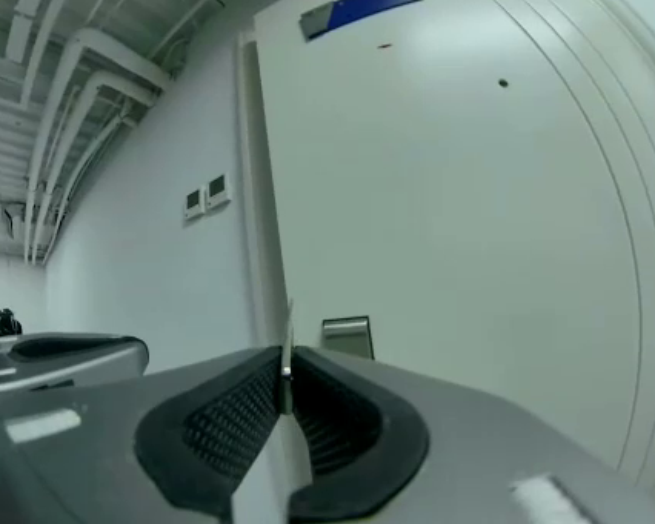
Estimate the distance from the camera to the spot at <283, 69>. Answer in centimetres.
39.6 cm

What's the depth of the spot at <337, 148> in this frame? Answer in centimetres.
36.0 cm

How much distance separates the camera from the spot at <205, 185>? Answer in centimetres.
56.6 cm

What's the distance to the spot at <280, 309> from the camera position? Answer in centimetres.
45.0 cm

